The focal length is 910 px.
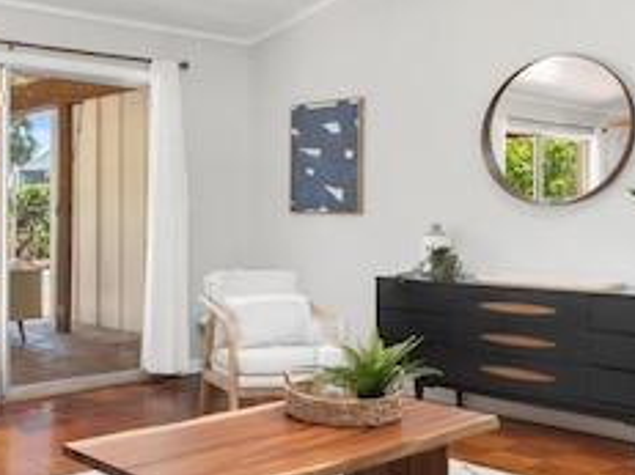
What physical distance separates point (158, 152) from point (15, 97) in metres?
0.98

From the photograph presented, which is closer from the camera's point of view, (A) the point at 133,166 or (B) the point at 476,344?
(B) the point at 476,344

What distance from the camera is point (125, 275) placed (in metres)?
6.22

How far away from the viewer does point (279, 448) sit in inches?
112

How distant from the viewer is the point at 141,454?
8.92 feet

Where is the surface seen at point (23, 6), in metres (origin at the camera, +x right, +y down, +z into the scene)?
(-1.76, -1.38, 5.21)

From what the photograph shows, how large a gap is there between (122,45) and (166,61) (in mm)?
308

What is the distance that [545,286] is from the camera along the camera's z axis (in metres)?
4.64

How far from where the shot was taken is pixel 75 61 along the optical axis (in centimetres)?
551

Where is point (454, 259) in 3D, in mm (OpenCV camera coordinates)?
(726, 111, 5203)

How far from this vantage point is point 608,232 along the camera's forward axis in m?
4.91

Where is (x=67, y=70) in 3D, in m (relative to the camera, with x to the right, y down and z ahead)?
(-1.57, -1.05, 5.50)

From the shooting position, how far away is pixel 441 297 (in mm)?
4993

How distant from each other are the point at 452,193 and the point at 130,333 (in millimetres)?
2386

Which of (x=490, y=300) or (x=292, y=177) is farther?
(x=292, y=177)

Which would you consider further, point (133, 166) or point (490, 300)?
point (133, 166)

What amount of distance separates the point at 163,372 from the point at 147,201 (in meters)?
1.15

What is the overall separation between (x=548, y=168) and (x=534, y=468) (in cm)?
160

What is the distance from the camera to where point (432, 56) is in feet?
18.0

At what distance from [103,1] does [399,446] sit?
11.7 ft

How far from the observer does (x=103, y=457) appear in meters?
2.67
